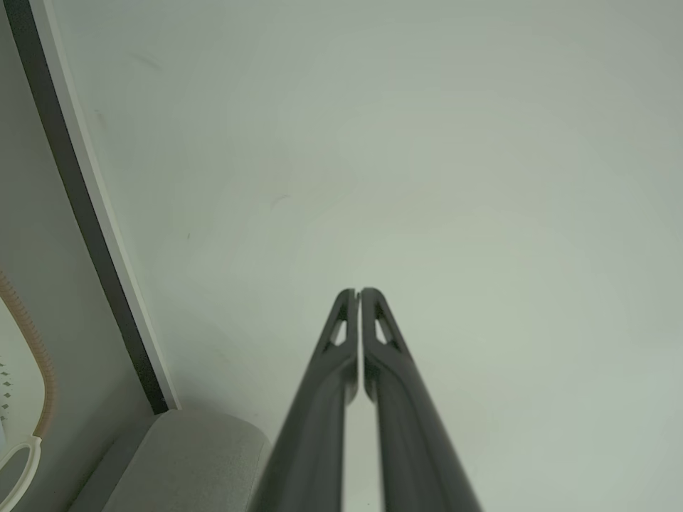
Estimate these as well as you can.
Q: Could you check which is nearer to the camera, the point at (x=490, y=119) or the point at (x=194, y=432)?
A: the point at (x=490, y=119)
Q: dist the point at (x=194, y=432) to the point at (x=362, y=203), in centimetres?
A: 56.5 cm
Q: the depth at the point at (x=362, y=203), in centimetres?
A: 62.3 cm
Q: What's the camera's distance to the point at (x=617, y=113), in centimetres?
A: 52.9 cm
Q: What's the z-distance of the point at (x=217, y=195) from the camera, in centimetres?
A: 63.3 cm
